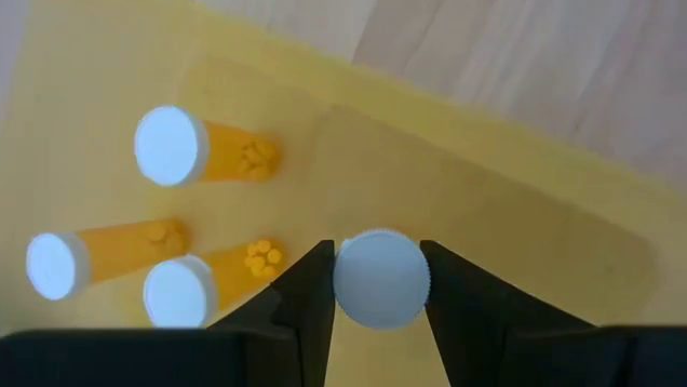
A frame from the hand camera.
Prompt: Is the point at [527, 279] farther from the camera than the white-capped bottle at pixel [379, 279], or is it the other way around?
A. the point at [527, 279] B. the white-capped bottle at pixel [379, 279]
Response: A

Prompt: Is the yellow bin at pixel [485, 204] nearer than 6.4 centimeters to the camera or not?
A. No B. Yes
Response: A

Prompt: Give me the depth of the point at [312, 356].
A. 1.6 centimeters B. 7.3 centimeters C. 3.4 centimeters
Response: B

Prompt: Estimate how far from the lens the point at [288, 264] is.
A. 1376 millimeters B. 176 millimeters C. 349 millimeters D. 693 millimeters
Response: B

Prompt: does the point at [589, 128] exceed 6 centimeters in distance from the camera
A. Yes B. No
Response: A

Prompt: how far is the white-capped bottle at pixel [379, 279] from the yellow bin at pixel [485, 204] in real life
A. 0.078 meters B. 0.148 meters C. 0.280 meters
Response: A

